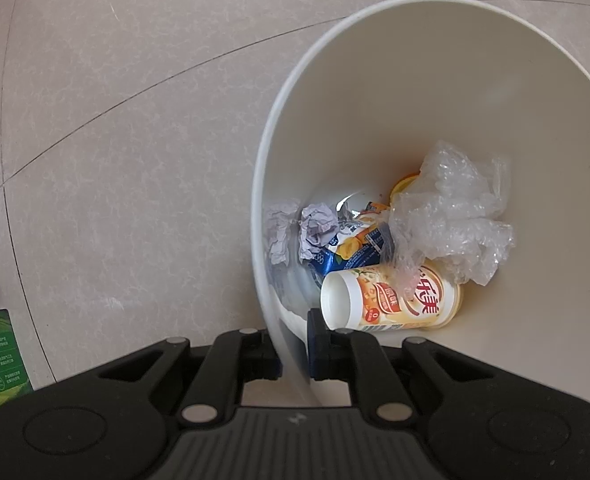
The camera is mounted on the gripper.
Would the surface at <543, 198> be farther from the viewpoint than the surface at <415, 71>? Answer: yes
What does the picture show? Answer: A black gripper is at the rim of a whitish bin on a tiled floor, with a printed cup, a blue wrapper, crumpled paper and clear plastic inside.
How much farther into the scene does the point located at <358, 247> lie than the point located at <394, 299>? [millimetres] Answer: by 49 millimetres
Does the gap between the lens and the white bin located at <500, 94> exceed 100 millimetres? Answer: yes
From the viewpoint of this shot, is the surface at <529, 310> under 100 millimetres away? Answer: no
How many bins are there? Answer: Just one.
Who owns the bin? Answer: The photo can't tell.
